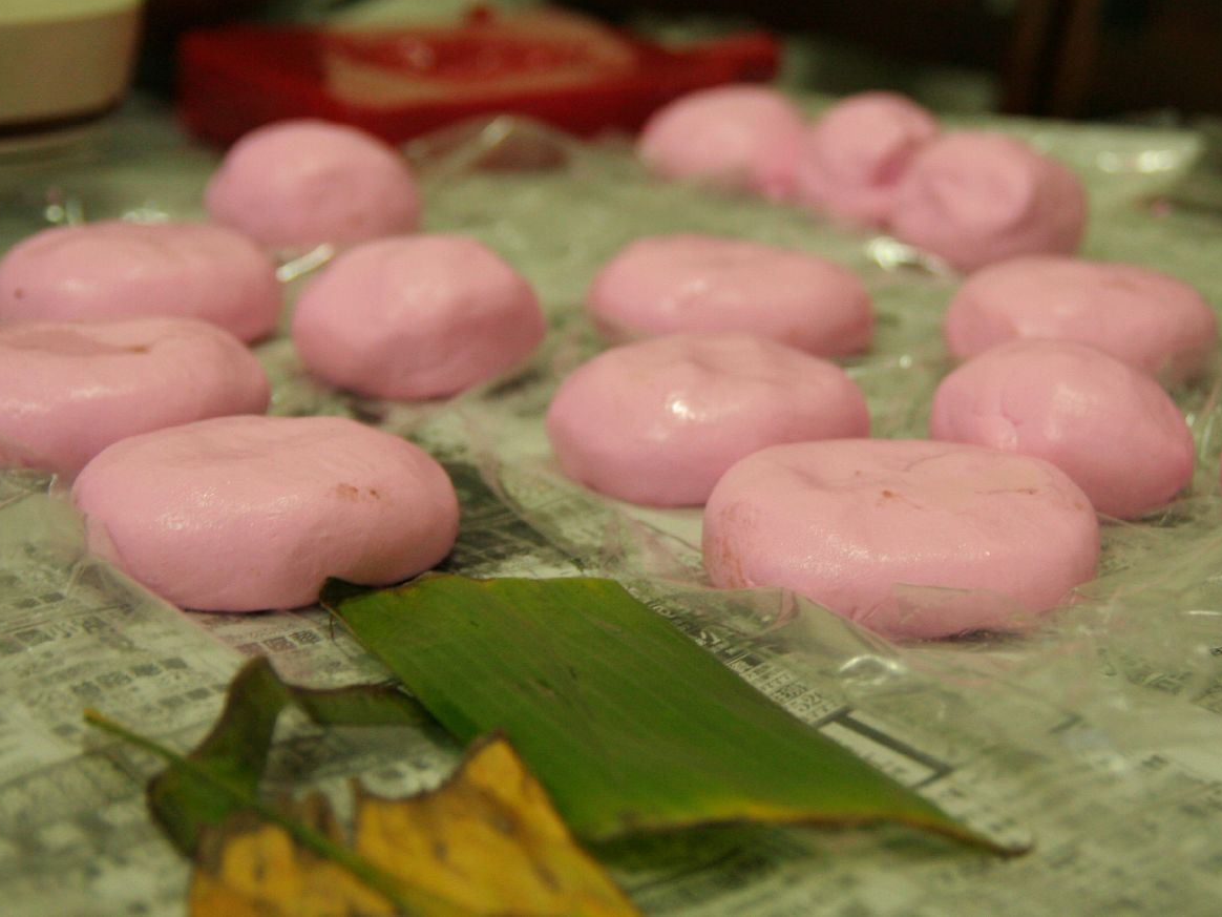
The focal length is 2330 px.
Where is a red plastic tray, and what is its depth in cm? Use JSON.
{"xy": [450, 71], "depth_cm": 68.9}
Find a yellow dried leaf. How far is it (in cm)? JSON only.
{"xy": [412, 855], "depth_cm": 31.8}
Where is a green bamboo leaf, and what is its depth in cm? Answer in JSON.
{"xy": [618, 706], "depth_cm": 35.3}
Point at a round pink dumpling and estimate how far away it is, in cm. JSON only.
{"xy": [903, 530], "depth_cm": 38.3}
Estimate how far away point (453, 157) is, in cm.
62.4
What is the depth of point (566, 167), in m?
0.651
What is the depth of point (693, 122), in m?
0.660
